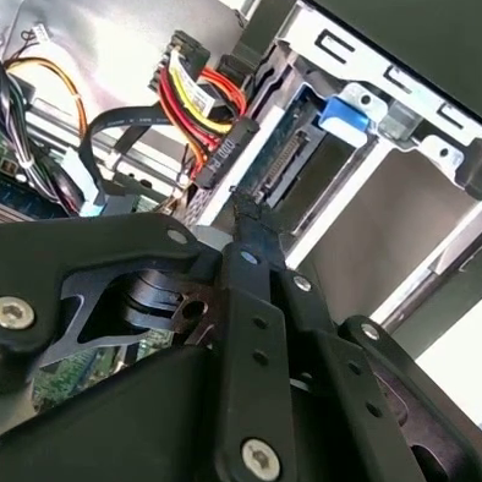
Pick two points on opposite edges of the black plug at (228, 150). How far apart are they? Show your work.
Real size: about 2.5 cm
Edge pixels: (201, 188), (251, 119)
Size in pixels = sqrt((251 - 201)^2 + (188 - 119)^2) = 85 px
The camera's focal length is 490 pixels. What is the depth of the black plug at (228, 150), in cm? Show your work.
Depth = focal length * real size / size in pixels = 490 * 2.5 / 85 = 14.4 cm
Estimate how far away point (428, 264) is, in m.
0.185
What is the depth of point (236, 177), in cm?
18.9
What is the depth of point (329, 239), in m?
0.314
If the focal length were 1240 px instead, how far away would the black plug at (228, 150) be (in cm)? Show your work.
Depth = focal length * real size / size in pixels = 1240 * 2.5 / 85 = 36.5 cm
